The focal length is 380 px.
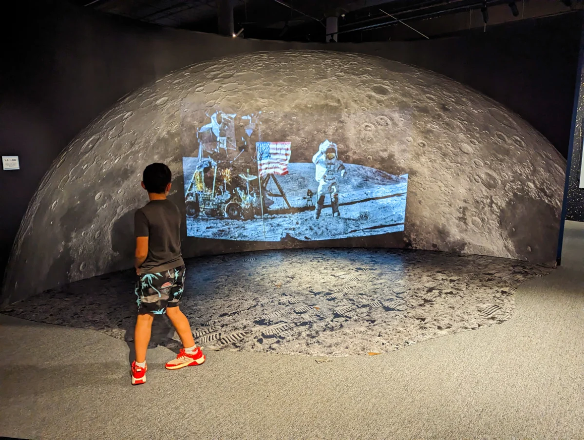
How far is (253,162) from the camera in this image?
6340 millimetres

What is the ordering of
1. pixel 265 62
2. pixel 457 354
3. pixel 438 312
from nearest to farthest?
pixel 457 354
pixel 438 312
pixel 265 62

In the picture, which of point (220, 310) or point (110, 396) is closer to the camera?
point (110, 396)

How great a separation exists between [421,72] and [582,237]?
15.4ft

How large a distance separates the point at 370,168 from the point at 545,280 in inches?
121

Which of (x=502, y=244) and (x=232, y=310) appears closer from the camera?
(x=232, y=310)

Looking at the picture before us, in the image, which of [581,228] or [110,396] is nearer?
[110,396]

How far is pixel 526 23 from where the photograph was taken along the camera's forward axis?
17.2 ft

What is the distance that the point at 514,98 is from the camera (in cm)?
551

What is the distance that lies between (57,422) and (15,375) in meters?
0.79

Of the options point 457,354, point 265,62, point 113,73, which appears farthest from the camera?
point 265,62

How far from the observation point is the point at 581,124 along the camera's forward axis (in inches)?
331

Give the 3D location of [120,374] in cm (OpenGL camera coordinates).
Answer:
(-123, -111, -275)

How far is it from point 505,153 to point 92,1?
6.12 m

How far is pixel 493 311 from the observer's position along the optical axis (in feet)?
12.7

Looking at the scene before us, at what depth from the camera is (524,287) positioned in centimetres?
457

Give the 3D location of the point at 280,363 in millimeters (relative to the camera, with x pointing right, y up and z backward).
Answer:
(-89, -1095, -2920)

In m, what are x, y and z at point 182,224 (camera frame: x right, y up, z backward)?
(-1.74, -0.08, -6.09)

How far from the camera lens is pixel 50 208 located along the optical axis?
4.35 meters

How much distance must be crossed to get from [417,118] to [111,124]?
4499 millimetres

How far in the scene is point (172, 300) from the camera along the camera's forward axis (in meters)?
2.67

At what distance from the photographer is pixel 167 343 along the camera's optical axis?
322cm

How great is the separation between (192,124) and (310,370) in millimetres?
4143
